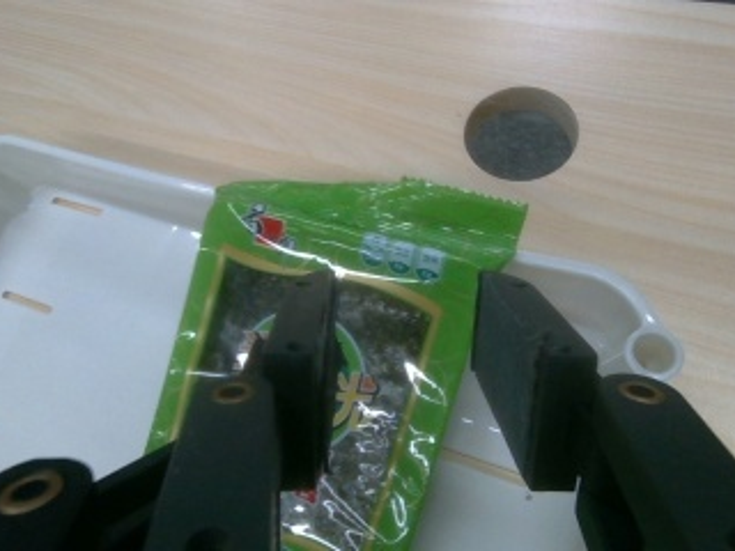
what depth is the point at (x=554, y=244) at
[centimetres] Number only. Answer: 20.4
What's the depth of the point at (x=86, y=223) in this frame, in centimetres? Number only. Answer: 25.7
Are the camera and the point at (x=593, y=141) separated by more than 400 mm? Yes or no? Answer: no
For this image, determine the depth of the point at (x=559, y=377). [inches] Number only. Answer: 2.9
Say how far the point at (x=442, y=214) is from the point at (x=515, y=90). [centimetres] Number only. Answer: 10.0
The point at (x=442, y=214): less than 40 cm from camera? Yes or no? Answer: yes
